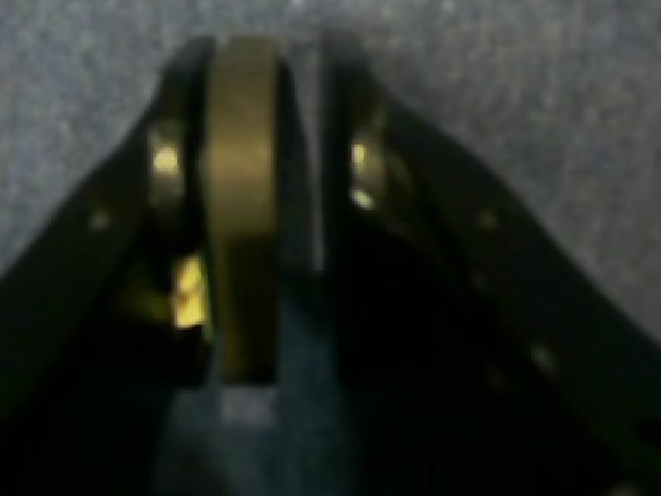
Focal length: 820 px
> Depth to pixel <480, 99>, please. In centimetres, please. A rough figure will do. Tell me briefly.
The camera is separated from pixel <480, 99> by 13 cm.
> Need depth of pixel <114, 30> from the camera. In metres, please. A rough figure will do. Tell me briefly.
Pixel <114, 30> has a depth from the camera of 0.14 m.
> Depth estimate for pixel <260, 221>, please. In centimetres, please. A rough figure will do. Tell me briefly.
In this image, the depth of pixel <260, 221> is roughly 9 cm.
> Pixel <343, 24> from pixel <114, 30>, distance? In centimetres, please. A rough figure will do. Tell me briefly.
The actual distance between pixel <343, 24> and pixel <114, 30> is close to 4 cm.
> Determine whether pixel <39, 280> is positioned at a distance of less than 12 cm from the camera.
yes
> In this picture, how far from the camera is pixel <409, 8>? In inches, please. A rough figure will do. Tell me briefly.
The depth of pixel <409, 8> is 5 in.
